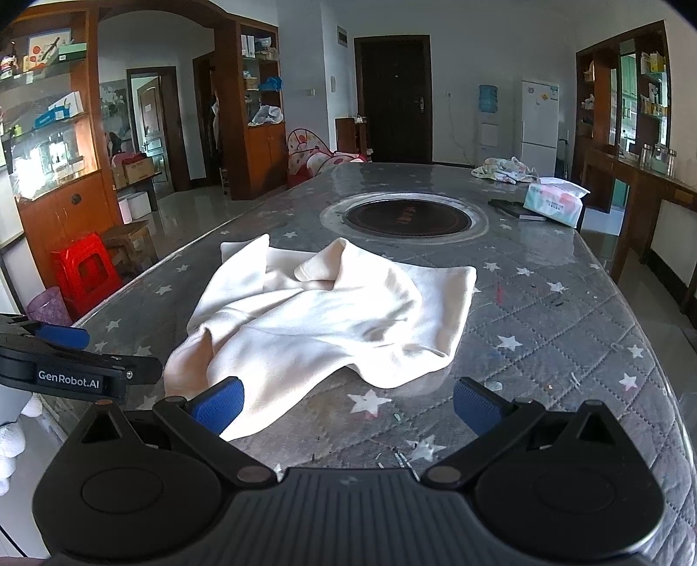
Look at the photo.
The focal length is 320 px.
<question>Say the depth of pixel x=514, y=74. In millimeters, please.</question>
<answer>2987 mm</answer>
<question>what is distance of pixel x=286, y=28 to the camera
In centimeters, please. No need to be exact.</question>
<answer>286 cm</answer>
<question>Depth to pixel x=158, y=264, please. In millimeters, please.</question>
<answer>464 mm</answer>
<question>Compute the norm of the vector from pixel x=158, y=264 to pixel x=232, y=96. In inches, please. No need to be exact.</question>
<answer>127 in</answer>
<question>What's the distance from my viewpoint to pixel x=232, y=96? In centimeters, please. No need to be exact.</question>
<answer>275 cm</answer>
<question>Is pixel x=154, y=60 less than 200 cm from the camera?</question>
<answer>no</answer>
